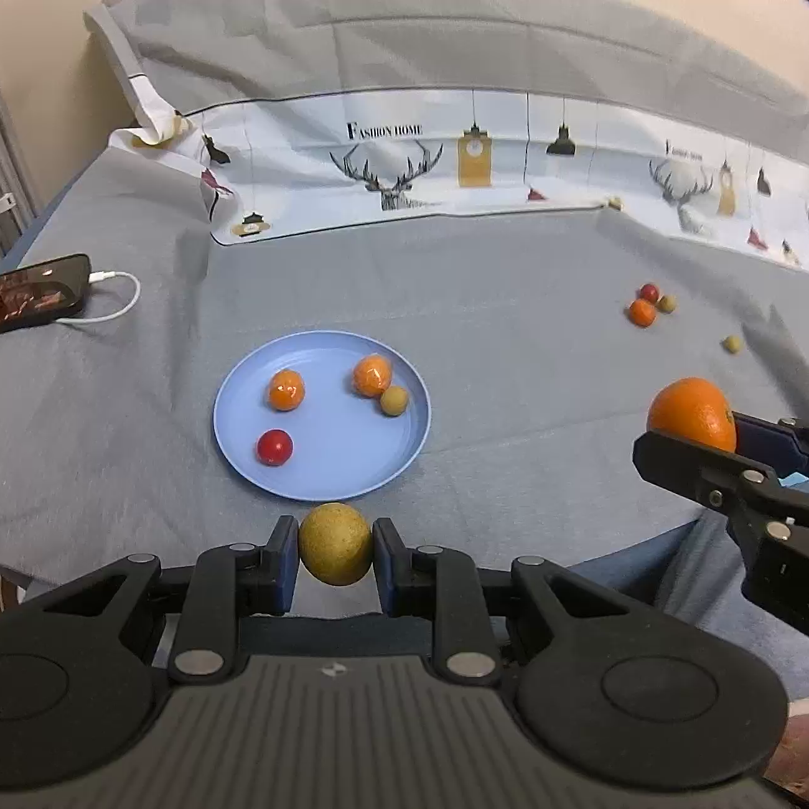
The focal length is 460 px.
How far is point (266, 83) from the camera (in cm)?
58.3
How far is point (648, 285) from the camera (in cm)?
55.2
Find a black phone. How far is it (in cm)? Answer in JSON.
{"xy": [41, 293], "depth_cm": 32.2}
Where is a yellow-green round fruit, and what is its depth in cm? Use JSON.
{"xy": [335, 534], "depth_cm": 13.3}
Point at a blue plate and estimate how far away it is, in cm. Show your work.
Location: (349, 447)
Endpoints: (213, 416), (430, 416)
Span in the image = 430 - 213 = 217 px
True span ≈ 20.2 cm
Distance from the camera = focal length × true span / span in the image = 460 × 20.2 / 217 = 42.8 cm
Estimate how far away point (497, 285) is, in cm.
57.2
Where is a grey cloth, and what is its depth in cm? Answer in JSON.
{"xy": [65, 450], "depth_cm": 28.3}
